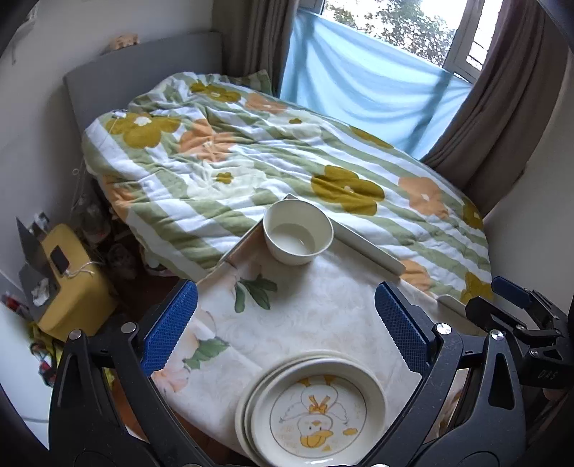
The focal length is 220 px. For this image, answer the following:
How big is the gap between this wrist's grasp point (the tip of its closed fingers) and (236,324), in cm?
19.6

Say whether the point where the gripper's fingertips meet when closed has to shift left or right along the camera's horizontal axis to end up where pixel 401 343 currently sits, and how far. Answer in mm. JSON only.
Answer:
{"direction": "right", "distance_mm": 51}

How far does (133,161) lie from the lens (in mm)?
605

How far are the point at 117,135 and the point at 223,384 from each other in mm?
833

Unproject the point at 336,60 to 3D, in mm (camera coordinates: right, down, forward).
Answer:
(311, -1001, 1107)

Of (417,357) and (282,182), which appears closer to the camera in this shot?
(417,357)

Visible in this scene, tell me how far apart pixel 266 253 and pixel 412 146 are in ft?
4.43

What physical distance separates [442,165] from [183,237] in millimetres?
1356

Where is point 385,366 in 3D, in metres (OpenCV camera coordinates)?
(0.153, 0.229, 0.264)

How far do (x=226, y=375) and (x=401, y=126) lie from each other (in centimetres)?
150.3

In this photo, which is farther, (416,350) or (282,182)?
(282,182)

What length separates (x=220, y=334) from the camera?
262 mm

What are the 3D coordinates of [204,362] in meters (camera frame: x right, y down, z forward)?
(-0.109, 0.187, 0.231)

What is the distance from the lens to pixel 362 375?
220mm

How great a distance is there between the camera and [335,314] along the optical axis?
1.026ft

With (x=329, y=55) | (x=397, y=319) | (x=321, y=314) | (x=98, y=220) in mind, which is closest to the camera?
(x=397, y=319)

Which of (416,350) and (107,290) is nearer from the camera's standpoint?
(416,350)

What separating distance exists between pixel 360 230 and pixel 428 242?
1.083ft

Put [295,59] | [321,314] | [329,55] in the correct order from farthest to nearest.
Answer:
[295,59] → [329,55] → [321,314]

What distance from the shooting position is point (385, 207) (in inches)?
30.19

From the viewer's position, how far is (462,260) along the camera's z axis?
0.68m

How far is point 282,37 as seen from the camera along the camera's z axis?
41.74 inches

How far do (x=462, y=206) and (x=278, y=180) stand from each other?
95.6 cm

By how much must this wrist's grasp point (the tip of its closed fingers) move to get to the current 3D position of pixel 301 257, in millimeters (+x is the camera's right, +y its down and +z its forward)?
(20, 18, 179)

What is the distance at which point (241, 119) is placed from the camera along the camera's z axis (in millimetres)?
899

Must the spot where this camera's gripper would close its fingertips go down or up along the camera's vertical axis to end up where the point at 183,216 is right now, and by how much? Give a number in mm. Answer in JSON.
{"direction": "up", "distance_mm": 46}

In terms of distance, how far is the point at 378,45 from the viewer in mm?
932
